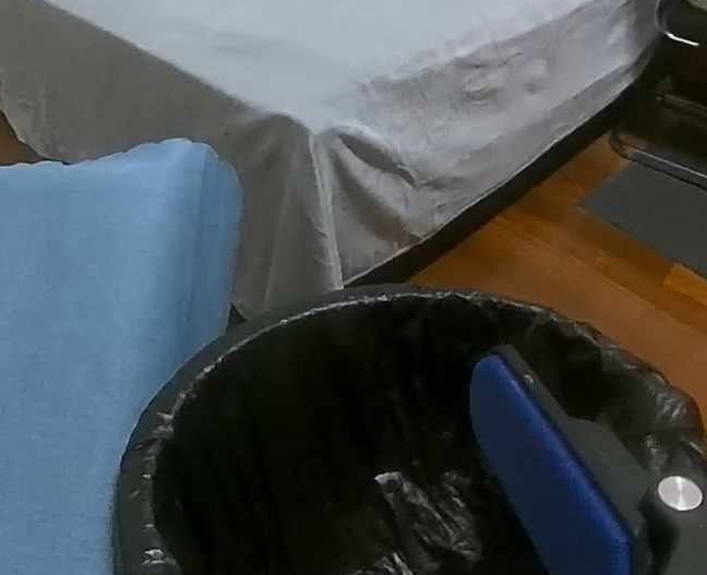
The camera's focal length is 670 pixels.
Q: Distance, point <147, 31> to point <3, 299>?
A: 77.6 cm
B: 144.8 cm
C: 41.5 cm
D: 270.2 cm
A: A: 77.6 cm
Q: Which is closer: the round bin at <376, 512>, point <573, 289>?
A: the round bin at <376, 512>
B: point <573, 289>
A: A: the round bin at <376, 512>
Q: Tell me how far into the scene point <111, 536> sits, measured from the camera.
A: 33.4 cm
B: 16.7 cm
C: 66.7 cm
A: A: 33.4 cm
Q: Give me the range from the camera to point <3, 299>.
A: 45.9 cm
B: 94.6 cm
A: A: 45.9 cm
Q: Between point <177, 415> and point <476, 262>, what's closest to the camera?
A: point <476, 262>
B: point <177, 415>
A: B: point <177, 415>
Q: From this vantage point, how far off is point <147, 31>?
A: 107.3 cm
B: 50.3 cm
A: A: 107.3 cm
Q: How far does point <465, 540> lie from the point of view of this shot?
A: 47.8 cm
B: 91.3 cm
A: A: 47.8 cm
